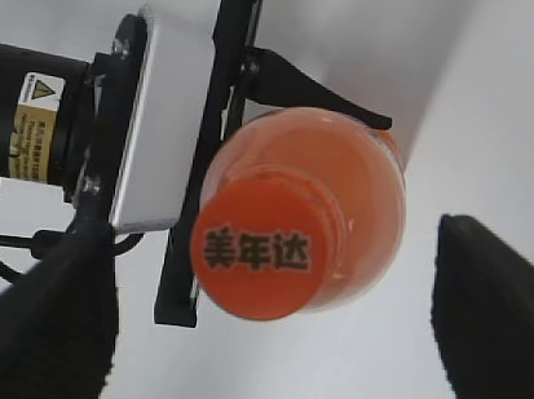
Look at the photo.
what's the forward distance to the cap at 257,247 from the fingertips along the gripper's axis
0.7 cm.
